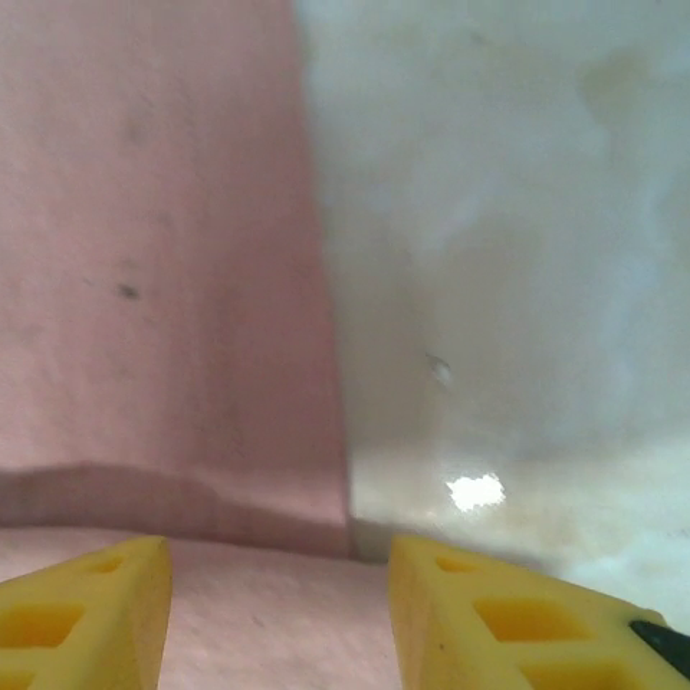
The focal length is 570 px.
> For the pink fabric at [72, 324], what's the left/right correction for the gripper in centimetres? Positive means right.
-4.0
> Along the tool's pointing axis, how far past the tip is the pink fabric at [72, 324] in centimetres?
3.3
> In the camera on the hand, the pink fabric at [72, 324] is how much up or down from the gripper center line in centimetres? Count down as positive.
-2.9
